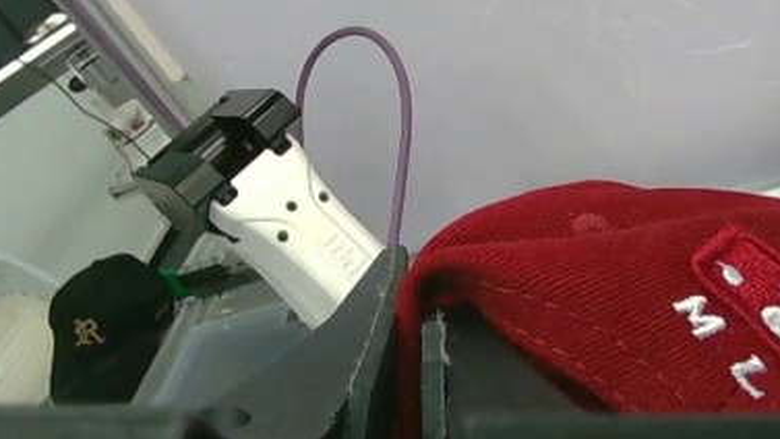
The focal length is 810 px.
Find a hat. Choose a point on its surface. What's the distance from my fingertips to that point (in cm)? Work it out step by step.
Where the fingertips would meet: at (419, 266), depth ≈ 14.9 cm
Hat: at (110, 313), depth ≈ 125.0 cm
Forward = object depth - fingertip depth = 125.0 - 14.9 = 110.1 cm
Right of the fingertips ≈ -52.5 cm
Down from the fingertips ≈ 19.7 cm
Total distance = sqrt(forward^2 + right^2 + down^2) = sqrt(110.1^2 + (-52.5)^2 + 19.7^2) = 123.6 cm
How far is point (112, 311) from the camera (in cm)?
125.2
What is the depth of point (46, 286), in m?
1.570
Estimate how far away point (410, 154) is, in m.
0.946
